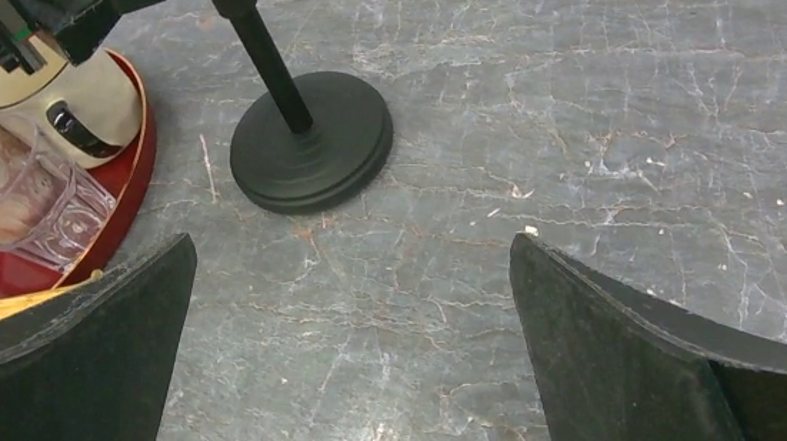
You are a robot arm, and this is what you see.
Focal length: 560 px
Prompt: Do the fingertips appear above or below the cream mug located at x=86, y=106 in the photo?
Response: below

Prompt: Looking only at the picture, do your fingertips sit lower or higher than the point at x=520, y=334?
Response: higher

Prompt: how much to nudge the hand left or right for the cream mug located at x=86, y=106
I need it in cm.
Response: 19.0 cm left

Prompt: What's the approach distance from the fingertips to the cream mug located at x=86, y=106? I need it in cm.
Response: 21.1 cm

